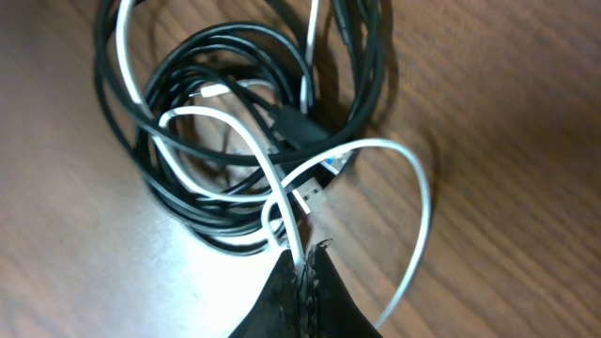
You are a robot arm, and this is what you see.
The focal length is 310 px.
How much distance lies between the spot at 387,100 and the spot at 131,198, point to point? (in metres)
0.17 metres

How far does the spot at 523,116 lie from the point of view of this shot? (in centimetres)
13 centimetres

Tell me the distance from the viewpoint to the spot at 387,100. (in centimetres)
15 centimetres

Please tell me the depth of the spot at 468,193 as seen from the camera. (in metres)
0.14 metres

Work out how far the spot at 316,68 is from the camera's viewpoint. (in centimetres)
16 centimetres

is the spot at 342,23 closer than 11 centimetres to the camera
no

